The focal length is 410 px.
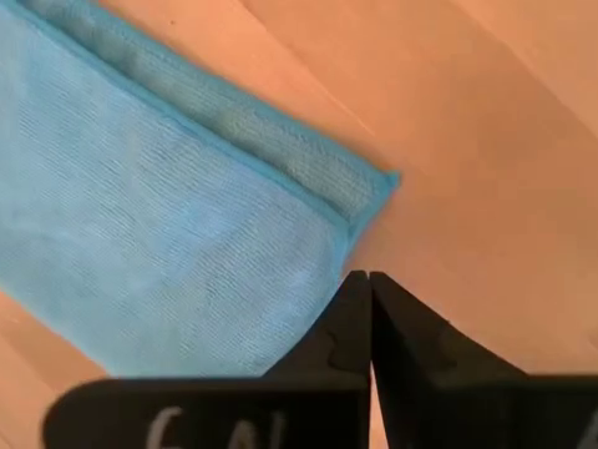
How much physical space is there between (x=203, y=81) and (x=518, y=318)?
152 millimetres

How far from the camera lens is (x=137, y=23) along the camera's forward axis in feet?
0.556

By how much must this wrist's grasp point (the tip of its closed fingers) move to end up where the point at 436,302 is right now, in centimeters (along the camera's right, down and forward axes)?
(3.2, 1.1, 4.2)

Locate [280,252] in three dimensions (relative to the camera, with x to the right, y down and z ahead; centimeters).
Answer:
(-0.7, 1.2, 16.9)

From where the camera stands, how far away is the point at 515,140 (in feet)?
0.416

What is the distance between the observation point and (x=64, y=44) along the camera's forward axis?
0.607ft

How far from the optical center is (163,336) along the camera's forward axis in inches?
8.07

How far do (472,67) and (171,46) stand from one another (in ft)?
0.384

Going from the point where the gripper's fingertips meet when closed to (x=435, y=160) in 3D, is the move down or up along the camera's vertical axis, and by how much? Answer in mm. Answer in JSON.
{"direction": "up", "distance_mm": 41}

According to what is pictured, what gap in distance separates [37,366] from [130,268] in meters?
0.103

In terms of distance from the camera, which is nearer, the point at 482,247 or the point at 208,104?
the point at 482,247

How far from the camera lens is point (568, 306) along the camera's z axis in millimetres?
132

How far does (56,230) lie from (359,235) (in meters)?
0.158

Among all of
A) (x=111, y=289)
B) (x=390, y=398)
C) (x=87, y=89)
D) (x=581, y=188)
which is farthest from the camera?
(x=111, y=289)

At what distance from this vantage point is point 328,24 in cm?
14.1

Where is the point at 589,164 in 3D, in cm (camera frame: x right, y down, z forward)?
(9.4, -2.0, 12.0)

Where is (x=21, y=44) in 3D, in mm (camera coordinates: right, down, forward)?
(-126, -82, 194)

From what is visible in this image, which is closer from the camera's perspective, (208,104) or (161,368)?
(208,104)

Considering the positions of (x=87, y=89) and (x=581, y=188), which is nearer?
(x=581, y=188)

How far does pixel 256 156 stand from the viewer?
16.3 centimetres

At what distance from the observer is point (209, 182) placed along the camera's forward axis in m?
0.174

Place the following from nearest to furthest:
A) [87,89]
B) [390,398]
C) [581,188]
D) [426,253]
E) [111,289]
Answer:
[390,398] → [581,188] → [426,253] → [87,89] → [111,289]

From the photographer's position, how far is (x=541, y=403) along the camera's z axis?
0.032 m

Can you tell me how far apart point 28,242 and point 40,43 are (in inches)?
3.97

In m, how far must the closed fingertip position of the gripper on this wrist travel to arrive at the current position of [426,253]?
0.048

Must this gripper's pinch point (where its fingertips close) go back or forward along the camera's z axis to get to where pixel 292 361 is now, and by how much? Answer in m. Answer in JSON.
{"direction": "back", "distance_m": 0.047}

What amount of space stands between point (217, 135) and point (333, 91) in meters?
0.052
